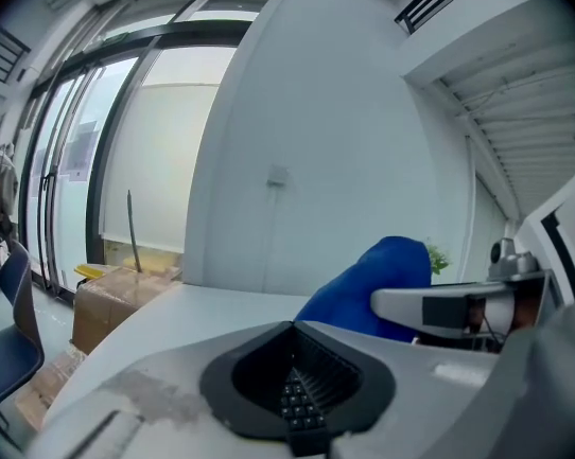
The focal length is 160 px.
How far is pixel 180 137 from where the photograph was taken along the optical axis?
34.75 inches

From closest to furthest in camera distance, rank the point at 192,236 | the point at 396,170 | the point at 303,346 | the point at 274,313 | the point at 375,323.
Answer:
the point at 303,346 < the point at 375,323 < the point at 274,313 < the point at 192,236 < the point at 396,170

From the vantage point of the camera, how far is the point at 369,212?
2.671ft

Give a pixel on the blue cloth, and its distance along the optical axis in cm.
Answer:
(368, 287), 12.3 cm

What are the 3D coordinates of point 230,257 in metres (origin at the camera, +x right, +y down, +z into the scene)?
(-0.255, 0.123, 0.687)

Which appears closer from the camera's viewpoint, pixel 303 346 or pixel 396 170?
pixel 303 346

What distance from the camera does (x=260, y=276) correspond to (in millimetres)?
721

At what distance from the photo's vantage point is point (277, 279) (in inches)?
29.05

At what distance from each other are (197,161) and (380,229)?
3.226 feet

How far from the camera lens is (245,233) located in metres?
0.696

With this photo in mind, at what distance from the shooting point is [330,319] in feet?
0.392

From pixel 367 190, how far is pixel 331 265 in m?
0.452

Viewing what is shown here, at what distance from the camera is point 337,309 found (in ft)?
0.400

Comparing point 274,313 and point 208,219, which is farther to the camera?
point 208,219

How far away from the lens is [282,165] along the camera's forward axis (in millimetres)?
711

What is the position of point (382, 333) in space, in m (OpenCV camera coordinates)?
(0.080, 0.086, 0.106)

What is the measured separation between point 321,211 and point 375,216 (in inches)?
12.79

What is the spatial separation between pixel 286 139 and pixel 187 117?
0.791 metres
